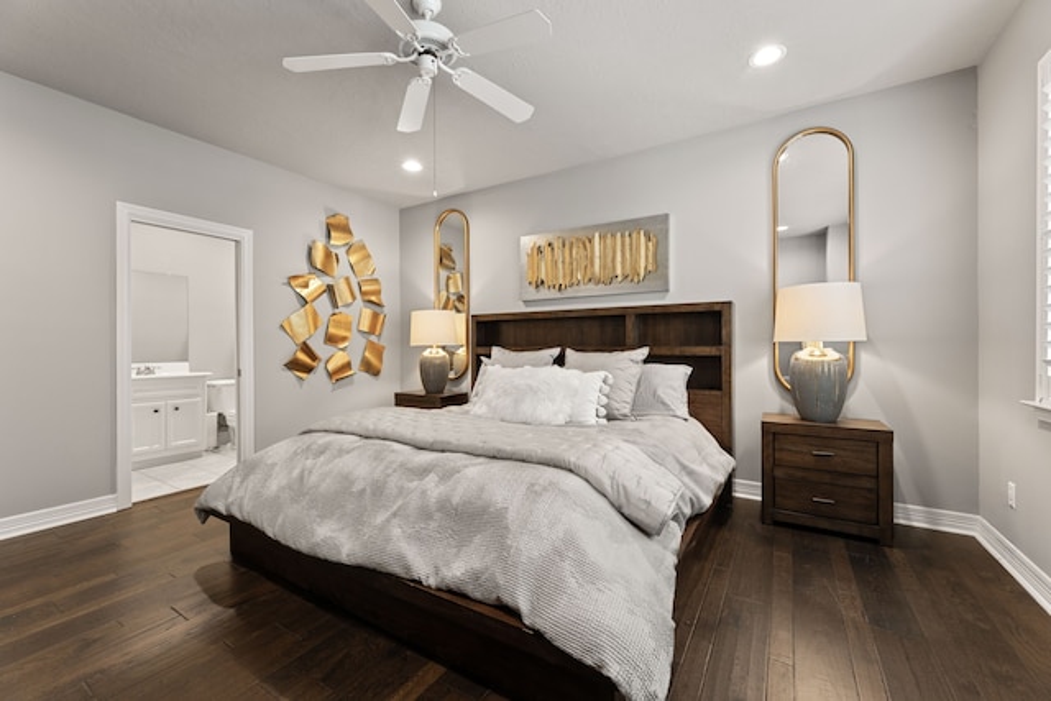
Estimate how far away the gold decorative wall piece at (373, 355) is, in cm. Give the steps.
Edge pixels: (377, 341), (368, 374)
True size ≈ 36.2 cm
Size in pixels = √((377 − 368)² + (374 − 341)²) = 34 px
Focal length ≈ 470 px
Depth = focal length × true size / size in pixels = 470 × 36.2 / 34 = 500.4 cm
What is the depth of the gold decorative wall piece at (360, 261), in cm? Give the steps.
Edge pixels: (353, 241), (368, 277)
True size ≈ 38.9 cm
Size in pixels = √((368 − 353)² + (277 − 241)²) = 39 px
Depth = focal length × true size / size in pixels = 470 × 38.9 / 39 = 468.8 cm
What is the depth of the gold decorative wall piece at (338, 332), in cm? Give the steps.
Edge pixels: (338, 311), (338, 349)
True size ≈ 36.2 cm
Size in pixels = 349 − 311 = 38 px
Depth = focal length × true size / size in pixels = 470 × 36.2 / 38 = 447.7 cm
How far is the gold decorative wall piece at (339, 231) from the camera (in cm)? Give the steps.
Edge pixels: (338, 212), (338, 246)
True size ≈ 33.1 cm
Size in pixels = 246 − 212 = 34 px
Depth = focal length × true size / size in pixels = 470 × 33.1 / 34 = 457.6 cm
